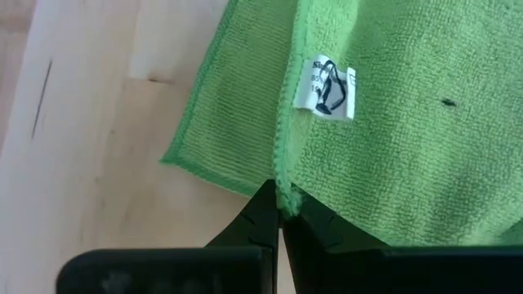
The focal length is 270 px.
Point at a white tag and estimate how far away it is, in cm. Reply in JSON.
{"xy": [325, 92], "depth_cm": 11.9}
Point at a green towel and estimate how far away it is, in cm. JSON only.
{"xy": [413, 167], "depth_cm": 11.7}
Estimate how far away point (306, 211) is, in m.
0.077
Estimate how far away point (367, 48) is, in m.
0.126
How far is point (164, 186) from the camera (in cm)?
12.6
